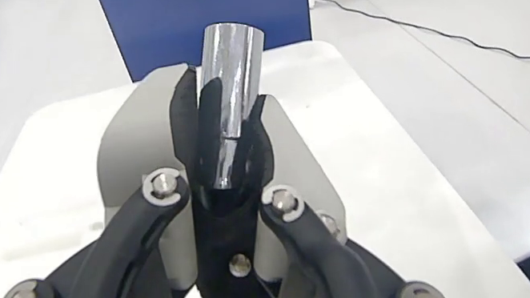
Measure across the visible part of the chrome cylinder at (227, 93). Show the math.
Real span ≈ 5.4 cm
Edges: (217, 189), (235, 23)
Apparent span = √((235 − 217)² + (189 − 23)²) = 167 px
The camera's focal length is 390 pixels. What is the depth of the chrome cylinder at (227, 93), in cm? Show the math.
Distance from the camera = focal length × real span ÷ apparent span = 390 × 5.4 ÷ 167 = 12.6 cm
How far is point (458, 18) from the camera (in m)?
1.894
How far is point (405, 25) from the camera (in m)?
1.948
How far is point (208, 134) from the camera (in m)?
0.120
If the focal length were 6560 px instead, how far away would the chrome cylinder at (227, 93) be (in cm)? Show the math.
Distance from the camera = focal length × real span ÷ apparent span = 6560 × 5.4 ÷ 167 = 212.1 cm
